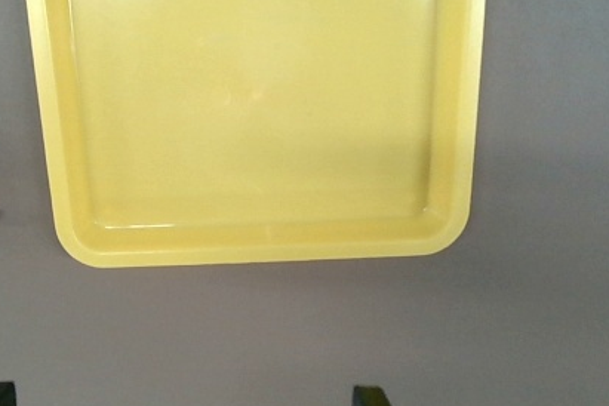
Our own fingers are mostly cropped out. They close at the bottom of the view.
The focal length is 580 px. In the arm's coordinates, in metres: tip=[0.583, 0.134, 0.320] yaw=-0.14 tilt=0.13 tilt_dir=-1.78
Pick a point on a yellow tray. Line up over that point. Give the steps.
Yellow tray: at (258, 76)
Spot straight below the gripper: (213, 169)
Error right in the picture ~ 0.037 m
Error up in the picture ~ 0.076 m
Picture right, in the arm's axes = (cos(yaw), sin(yaw)) = (cos(-0.14), sin(-0.14)) = (0.990, -0.140)
Picture up, in the arm's axes = (-sin(yaw), cos(yaw)) = (0.140, 0.990)
Move = error right * picture right + error up * picture up = 0.037 * (0.990, -0.140) + 0.076 * (0.140, 0.990) = (0.047, 0.070) m
Target = tip + move = (0.583, 0.134) + (0.047, 0.070) = (0.630, 0.204) m
Length of the move = sqrt(0.047**2 + 0.070**2) = 0.084 m
Lined up before moving (within 0.02 m)? 0.084 >= 0.02, so no
